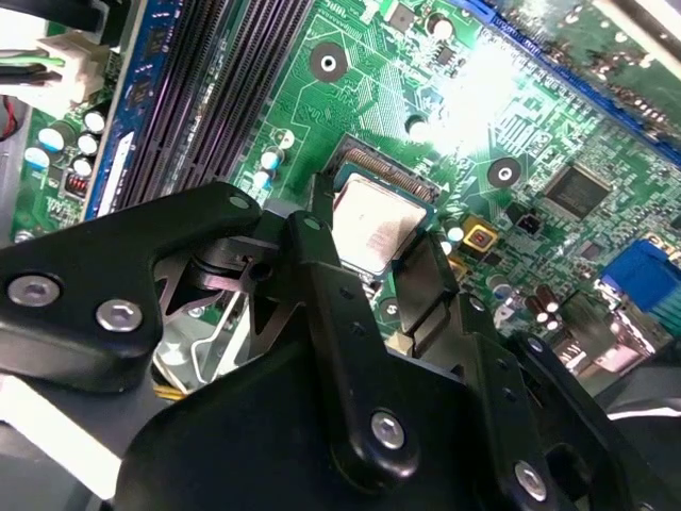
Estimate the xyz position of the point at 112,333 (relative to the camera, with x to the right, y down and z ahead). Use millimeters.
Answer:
(-33, 12, 61)

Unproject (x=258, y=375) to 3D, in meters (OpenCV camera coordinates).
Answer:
(-0.013, 0.020, 0.069)

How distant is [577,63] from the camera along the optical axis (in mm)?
107

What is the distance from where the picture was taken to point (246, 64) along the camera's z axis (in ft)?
0.438

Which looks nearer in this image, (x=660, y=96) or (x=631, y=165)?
(x=660, y=96)

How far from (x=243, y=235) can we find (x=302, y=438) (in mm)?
56

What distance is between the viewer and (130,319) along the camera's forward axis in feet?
0.211

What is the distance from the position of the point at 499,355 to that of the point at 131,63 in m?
0.115

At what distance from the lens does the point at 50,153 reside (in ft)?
0.469

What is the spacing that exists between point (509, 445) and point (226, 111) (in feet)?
0.414

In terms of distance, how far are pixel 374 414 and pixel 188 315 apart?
14.5 cm

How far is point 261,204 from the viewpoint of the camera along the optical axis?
0.530ft

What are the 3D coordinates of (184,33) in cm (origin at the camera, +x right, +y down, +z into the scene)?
(-4.6, -6.6, 12.5)

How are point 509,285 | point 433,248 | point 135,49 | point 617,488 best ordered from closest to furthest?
point 617,488 < point 135,49 < point 433,248 < point 509,285

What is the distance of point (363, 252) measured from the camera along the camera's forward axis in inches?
6.22

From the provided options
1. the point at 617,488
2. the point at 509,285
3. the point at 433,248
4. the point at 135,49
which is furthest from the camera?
the point at 509,285

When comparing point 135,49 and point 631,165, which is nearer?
point 135,49

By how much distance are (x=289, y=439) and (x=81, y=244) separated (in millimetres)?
48

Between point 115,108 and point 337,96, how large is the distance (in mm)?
68

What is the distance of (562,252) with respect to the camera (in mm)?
175

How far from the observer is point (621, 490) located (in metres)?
0.082

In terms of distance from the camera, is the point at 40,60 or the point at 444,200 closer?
the point at 40,60

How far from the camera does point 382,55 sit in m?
0.134
